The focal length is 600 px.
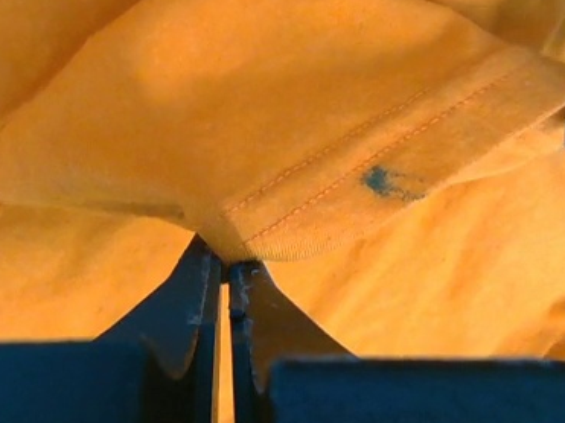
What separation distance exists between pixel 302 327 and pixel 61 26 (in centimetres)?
9.4

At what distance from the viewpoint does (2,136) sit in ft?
0.446

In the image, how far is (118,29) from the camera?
0.128m

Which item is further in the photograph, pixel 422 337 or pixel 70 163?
pixel 422 337

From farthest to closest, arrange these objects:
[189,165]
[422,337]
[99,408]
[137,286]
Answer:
[422,337]
[137,286]
[189,165]
[99,408]

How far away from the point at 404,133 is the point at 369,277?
9.4 centimetres

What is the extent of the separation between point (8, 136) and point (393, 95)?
0.296 feet

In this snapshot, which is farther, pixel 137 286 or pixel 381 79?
pixel 137 286

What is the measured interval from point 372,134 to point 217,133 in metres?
0.034

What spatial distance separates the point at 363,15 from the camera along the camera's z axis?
0.448 ft

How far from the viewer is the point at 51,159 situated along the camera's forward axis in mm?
130

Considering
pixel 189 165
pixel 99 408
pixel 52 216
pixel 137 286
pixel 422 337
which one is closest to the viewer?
pixel 99 408

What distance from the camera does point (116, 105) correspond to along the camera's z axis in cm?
12.8

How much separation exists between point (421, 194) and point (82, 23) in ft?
0.289

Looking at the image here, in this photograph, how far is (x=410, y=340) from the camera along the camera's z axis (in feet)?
0.788

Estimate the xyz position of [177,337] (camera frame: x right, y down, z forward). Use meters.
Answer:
(-0.015, 0.017, 0.084)

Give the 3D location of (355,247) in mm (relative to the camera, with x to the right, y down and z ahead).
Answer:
(24, 12, 206)

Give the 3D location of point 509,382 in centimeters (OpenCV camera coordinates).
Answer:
(1.3, 0.9, 3.5)

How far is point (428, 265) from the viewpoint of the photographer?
22.1 cm

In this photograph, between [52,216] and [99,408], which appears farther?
[52,216]

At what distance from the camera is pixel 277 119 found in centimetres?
12.9

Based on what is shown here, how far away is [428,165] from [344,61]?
3.0 cm

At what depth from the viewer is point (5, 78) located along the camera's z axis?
136mm
